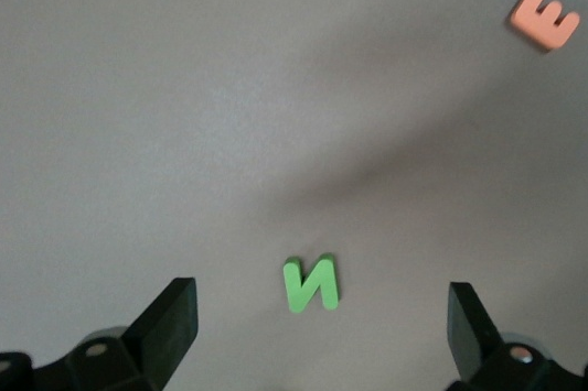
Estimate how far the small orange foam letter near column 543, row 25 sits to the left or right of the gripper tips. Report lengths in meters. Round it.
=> Roughly 0.11 meters to the right.
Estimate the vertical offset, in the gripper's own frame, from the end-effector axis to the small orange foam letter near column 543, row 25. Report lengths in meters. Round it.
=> Go 0.12 meters up.
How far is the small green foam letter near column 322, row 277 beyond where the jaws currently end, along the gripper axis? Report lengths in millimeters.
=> Around 86 millimeters to go.
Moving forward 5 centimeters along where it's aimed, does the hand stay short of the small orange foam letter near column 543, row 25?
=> Yep.
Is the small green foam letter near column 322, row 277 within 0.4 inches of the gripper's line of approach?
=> Nope.
